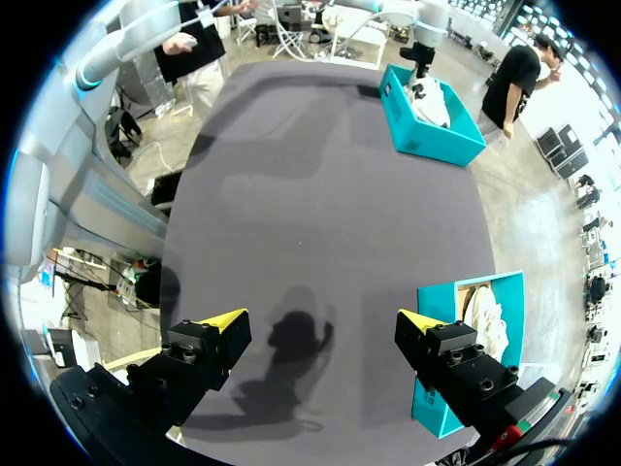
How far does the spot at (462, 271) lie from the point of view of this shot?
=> About 480 mm from the camera.
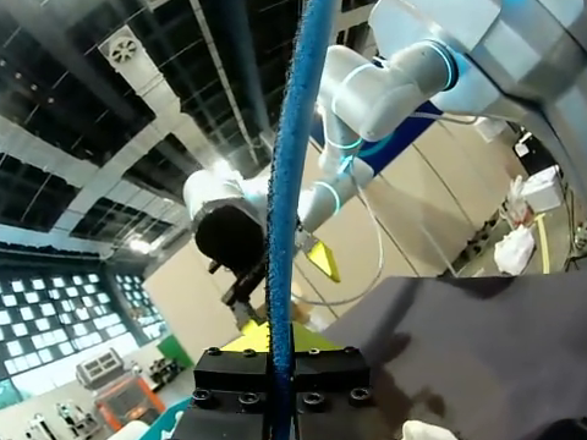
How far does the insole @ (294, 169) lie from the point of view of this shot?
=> About 65 mm from the camera.
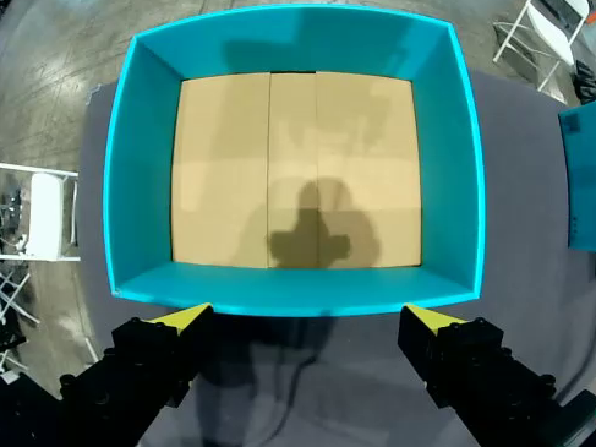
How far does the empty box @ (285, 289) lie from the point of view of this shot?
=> About 255 mm from the camera.
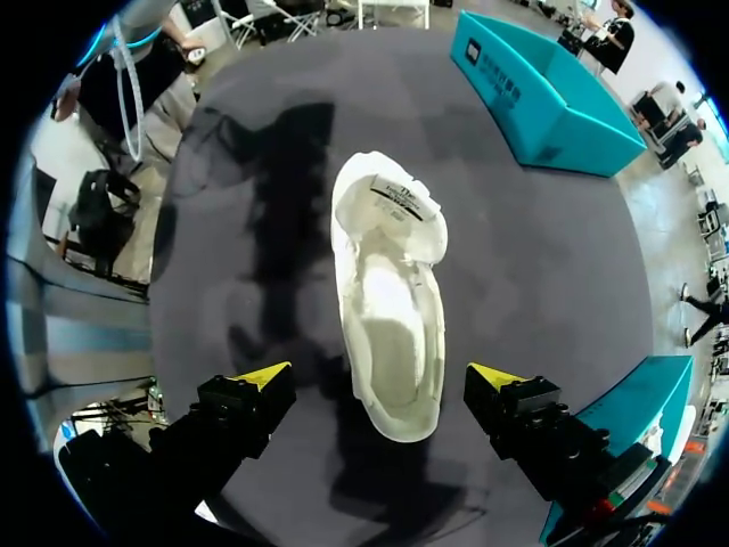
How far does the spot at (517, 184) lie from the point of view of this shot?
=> About 297 mm from the camera.
